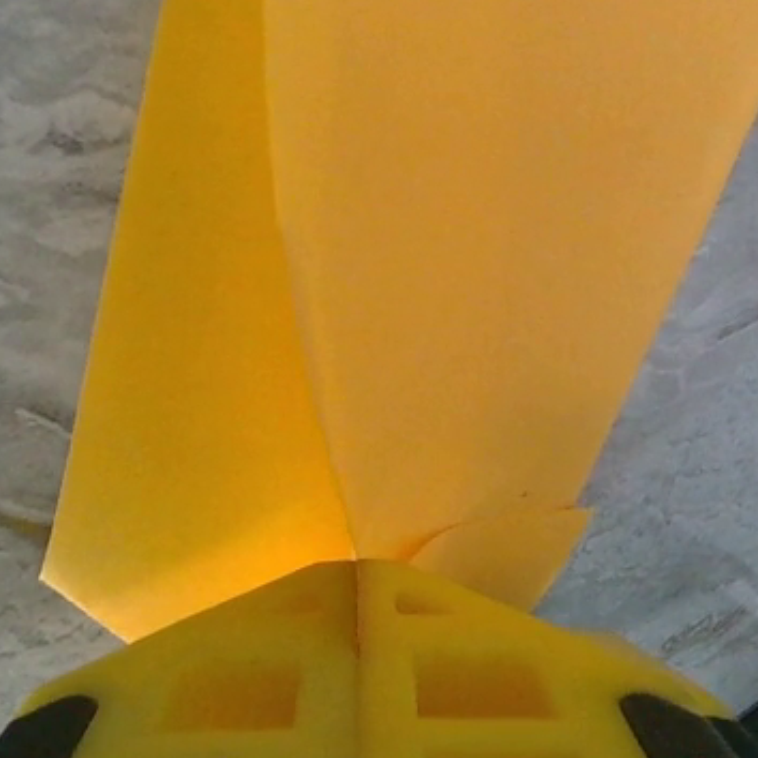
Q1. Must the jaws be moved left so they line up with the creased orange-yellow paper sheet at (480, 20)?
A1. no

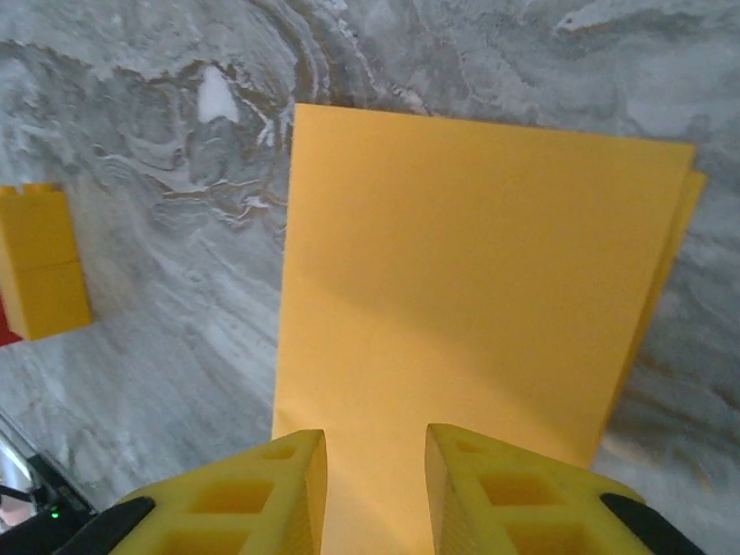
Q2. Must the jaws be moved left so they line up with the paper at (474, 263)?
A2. no

